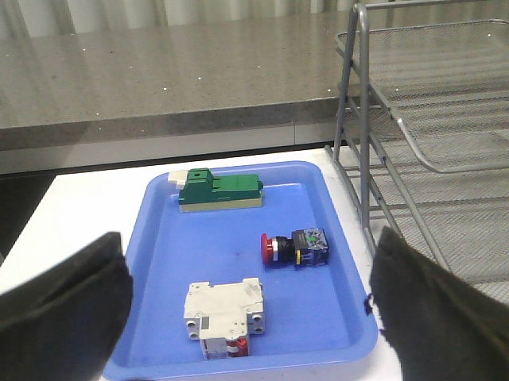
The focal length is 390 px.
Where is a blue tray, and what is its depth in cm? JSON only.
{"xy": [316, 321], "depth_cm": 39.8}
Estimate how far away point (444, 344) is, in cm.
7.8
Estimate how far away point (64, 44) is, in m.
1.034
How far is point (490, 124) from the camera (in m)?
0.399
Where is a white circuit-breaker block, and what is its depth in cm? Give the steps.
Position in the image: (223, 313)
Opposite edges: (186, 322), (264, 315)
Apparent size = √((264 - 186)² + (322 - 315)²) = 78 px
Real size ≈ 7.4 cm
Distance = focal length · real size / apparent size = 390 · 7.4 / 78 = 37.0 cm
